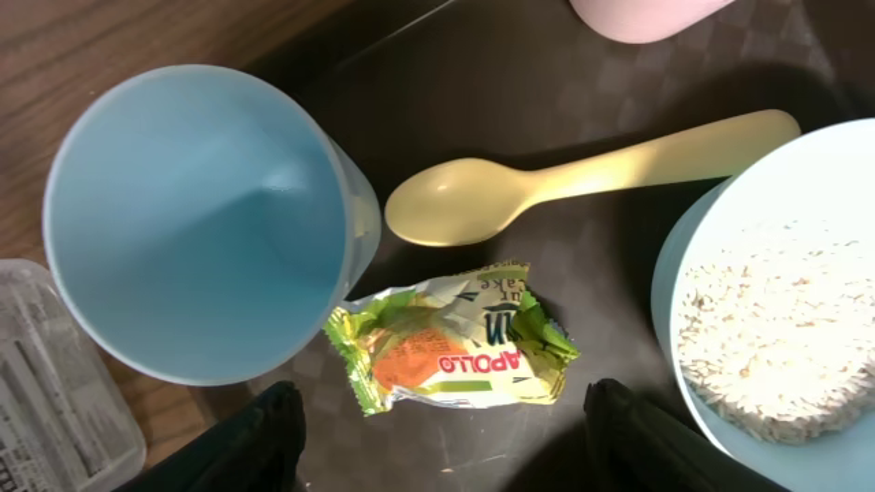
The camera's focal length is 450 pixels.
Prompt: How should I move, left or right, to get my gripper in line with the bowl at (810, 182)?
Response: Right!

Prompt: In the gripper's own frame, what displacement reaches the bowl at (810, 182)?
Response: Right by 12.6 cm, up by 2.6 cm, forward by 7.4 cm

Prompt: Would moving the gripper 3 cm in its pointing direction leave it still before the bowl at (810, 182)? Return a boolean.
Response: true

